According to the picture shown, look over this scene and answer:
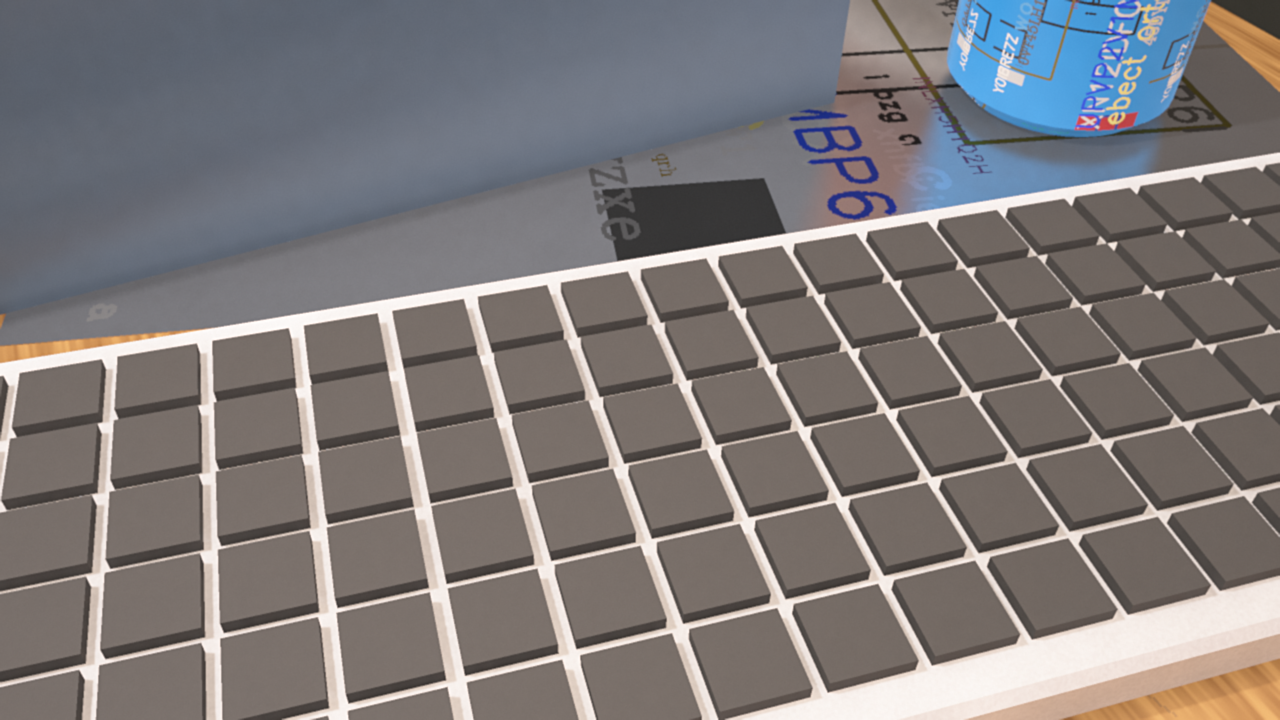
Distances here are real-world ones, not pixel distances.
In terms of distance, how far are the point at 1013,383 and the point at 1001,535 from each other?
0.045m

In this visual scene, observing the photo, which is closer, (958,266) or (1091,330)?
(1091,330)

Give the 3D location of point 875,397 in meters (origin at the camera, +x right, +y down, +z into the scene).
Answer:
(0.048, 0.008, 0.234)

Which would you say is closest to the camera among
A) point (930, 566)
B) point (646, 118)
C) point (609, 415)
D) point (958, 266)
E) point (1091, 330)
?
point (930, 566)

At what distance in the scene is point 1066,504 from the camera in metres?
0.215

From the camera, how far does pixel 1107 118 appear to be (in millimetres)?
329

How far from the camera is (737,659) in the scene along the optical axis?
189 mm

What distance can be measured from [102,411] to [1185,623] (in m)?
0.209

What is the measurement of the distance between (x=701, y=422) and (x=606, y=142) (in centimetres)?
11.8

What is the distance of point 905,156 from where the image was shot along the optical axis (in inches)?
13.00

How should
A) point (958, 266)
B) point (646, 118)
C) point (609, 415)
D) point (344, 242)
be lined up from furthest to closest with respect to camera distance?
point (646, 118)
point (344, 242)
point (958, 266)
point (609, 415)

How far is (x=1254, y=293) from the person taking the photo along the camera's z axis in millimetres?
261

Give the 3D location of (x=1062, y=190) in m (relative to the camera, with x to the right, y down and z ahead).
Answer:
(0.109, -0.044, 0.295)

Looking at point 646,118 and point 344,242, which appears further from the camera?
point 646,118

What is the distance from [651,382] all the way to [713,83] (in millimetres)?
122

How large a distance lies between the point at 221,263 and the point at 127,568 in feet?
0.357

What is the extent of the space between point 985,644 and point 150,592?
0.469 feet

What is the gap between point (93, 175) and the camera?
0.858 ft

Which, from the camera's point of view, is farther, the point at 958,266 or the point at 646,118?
the point at 646,118

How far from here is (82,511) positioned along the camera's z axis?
209mm

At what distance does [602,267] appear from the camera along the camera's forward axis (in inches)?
10.56

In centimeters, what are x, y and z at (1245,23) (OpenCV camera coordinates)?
(21.0, -11.6, 39.5)

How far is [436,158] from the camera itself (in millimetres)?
300
